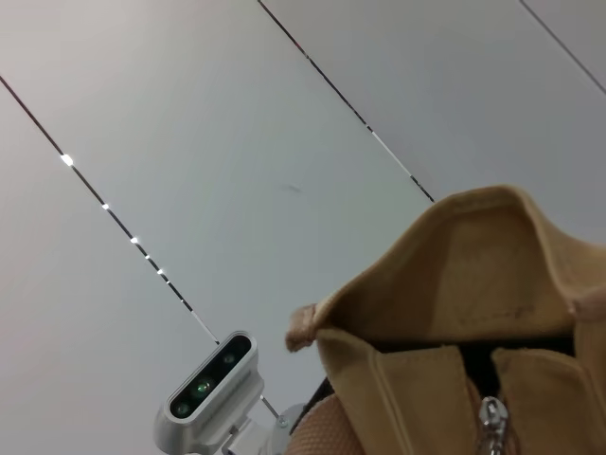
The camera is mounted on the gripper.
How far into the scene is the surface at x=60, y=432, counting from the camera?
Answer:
The camera is 74.3 cm from the surface at x=60, y=432.
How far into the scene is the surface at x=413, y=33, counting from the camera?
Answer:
The camera is 73.1 cm from the surface at x=413, y=33.
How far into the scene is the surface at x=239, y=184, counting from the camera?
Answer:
The camera is 89.7 cm from the surface at x=239, y=184.
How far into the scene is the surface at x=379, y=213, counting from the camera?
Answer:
The camera is 92.8 cm from the surface at x=379, y=213.
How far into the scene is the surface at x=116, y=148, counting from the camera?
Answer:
The camera is 87.7 cm from the surface at x=116, y=148.
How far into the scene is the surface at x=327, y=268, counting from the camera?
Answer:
The camera is 88.4 cm from the surface at x=327, y=268.
